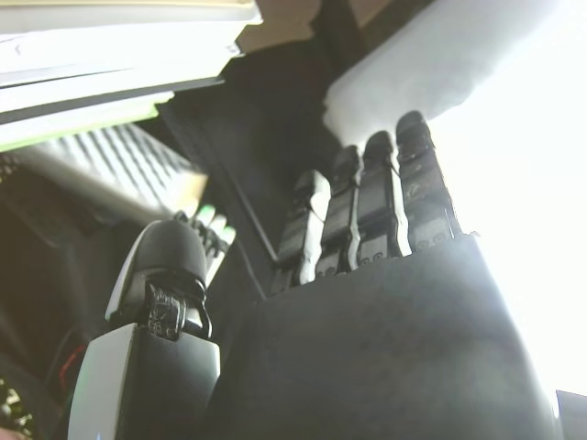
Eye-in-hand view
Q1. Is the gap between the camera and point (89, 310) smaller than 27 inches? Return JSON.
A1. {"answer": false}

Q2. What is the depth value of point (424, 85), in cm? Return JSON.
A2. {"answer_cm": 60.9}

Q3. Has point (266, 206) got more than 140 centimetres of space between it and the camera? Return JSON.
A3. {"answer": false}

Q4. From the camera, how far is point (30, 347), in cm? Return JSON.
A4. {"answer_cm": 86.8}

